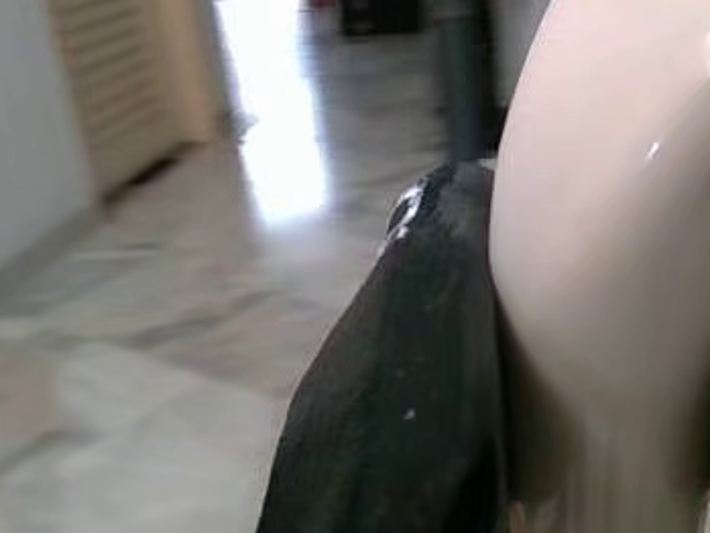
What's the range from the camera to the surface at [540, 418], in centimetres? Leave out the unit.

6.9

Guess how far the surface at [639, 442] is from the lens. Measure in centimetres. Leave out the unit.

6.9

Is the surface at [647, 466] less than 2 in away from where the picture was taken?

Nope.

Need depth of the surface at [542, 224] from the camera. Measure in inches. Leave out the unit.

2.4

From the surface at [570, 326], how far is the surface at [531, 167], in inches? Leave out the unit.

0.5

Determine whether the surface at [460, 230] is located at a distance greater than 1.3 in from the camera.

Yep.

